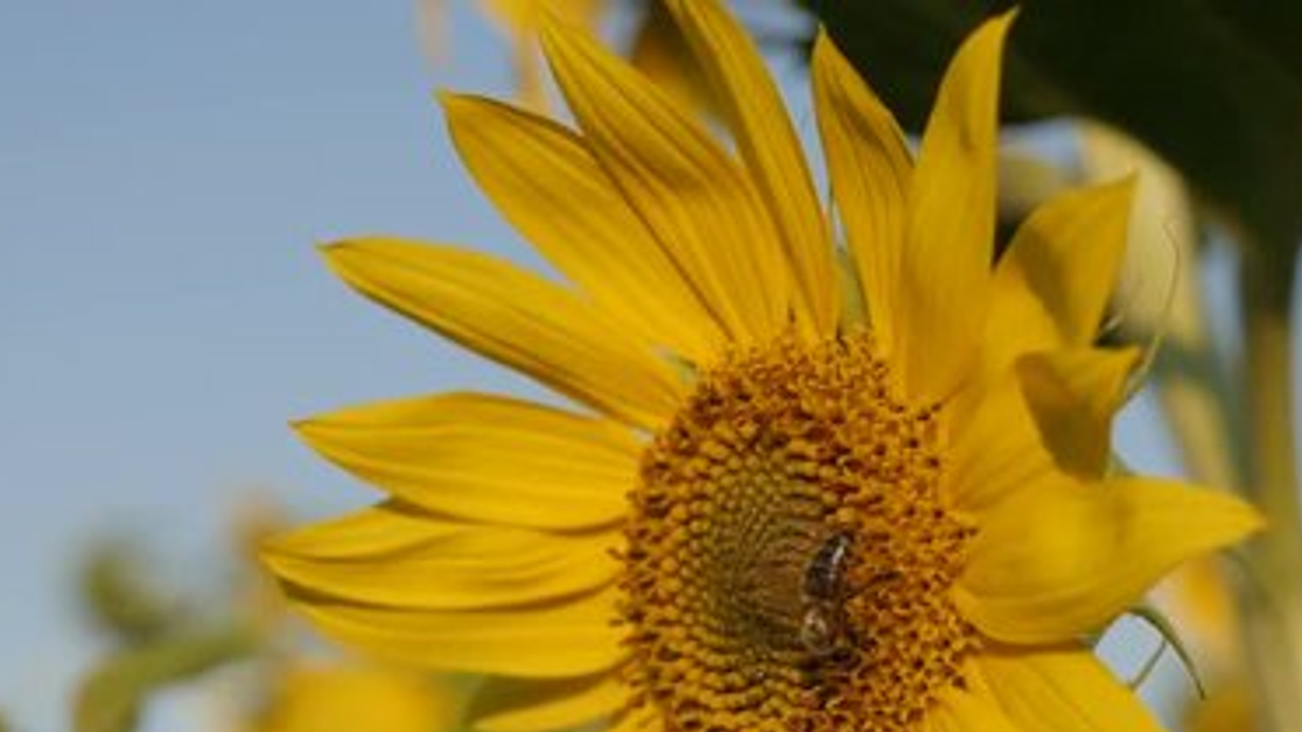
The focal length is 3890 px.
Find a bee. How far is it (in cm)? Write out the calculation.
Position in the image: (827, 600)
Opposite edges: (820, 663), (834, 534)
Span in pixels = √((834 − 820)² + (663 − 534)²) = 130 px
True span ≈ 1.3 cm
Distance = focal length × true span ÷ span in pixels = 3890 × 1.3 ÷ 130 = 38.9 cm
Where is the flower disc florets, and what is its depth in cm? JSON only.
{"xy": [792, 586], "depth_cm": 40.2}
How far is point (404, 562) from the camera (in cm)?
40.3
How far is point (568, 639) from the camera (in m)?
0.410
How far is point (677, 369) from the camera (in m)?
0.403
